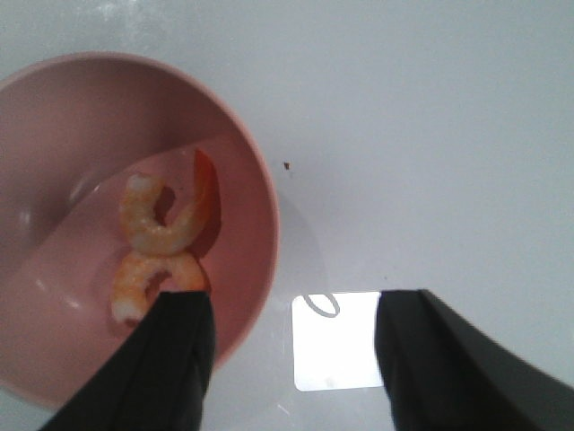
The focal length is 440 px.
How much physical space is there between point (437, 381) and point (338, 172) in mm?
162

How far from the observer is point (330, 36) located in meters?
0.237

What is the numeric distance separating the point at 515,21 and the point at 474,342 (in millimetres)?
223

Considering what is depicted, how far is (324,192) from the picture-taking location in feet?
0.768

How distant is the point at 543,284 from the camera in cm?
23.9

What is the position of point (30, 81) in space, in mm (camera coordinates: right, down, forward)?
(-102, -49, 174)

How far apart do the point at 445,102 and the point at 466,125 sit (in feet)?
0.055

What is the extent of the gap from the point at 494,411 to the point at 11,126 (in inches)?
7.80

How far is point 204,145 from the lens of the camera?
0.205m

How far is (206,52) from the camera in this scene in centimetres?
23.1

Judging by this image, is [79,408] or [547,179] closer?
[79,408]

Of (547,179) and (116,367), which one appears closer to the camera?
(116,367)

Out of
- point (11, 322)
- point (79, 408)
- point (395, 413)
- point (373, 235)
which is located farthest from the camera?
point (373, 235)

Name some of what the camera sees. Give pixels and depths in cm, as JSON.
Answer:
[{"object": "pink bowl", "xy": [54, 118], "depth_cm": 19.3}]

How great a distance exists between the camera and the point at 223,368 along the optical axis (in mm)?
227

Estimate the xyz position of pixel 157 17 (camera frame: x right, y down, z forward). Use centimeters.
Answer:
(-6.9, -9.8, 23.0)

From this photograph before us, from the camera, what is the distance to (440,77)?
240 millimetres

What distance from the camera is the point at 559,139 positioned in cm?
24.3
